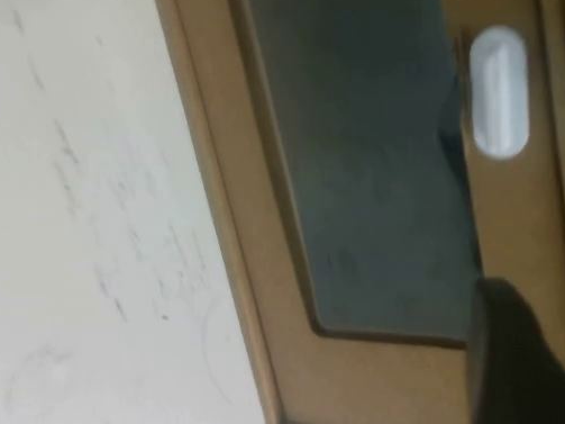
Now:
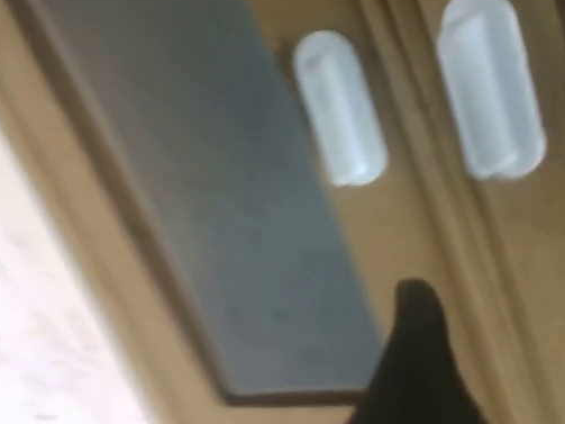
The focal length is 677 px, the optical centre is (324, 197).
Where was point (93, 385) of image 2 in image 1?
[200, 299]
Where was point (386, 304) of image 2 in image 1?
[499, 260]
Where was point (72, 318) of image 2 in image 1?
[195, 238]
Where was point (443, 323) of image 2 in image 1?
on the gripper
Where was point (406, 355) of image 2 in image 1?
on the gripper
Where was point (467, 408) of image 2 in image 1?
on the gripper
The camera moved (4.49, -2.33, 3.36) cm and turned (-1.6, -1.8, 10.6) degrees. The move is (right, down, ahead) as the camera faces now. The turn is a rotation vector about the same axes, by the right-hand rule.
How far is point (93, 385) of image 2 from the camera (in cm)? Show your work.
Match in image 1: (200, 299)
Lens distortion: small
Without the rotation = (200, 299) rotated by (1.6, 1.8, -10.6) degrees = (241, 298)
Shift in x = 241 - 93 = 148 px
Pixels from centre = 241 - 324 = -83 px
Depth = (focal length * move right - pixels from centre * move ahead) / shift = (677 * 4.49 - (-83) * 3.36) / 148 = (3039.73 - (-278.88)) / 148 = 3318.61 / 148 = 22.4 cm
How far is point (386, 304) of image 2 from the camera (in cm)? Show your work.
Match in image 1: (499, 260)
Lens distortion: small
Without the rotation = (499, 260) rotated by (1.6, 1.8, -10.6) degrees = (528, 206)
Shift in x = 528 - 386 = 142 px
Pixels from centre = 528 - 324 = 204 px
Depth = (focal length * move right - pixels from centre * move ahead) / shift = (677 * 4.49 - 204 * 3.36) / 142 = (3039.73 - 685.44) / 142 = 2354.29 / 142 = 16.6 cm
